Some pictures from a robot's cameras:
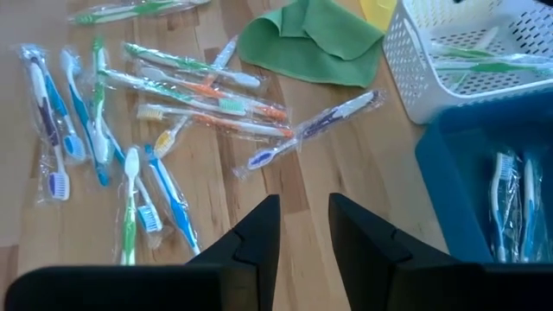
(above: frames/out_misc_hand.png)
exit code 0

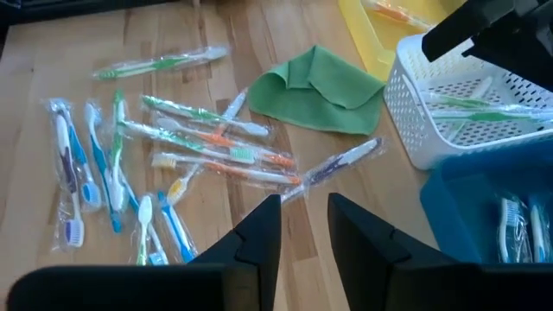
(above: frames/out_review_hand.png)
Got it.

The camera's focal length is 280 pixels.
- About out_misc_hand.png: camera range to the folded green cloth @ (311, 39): 35.8 centimeters
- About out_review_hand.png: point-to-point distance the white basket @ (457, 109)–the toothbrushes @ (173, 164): 35.9 centimeters
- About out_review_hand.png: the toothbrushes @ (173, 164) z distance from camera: 34.7 centimeters
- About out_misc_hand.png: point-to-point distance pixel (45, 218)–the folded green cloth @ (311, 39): 36.6 centimeters
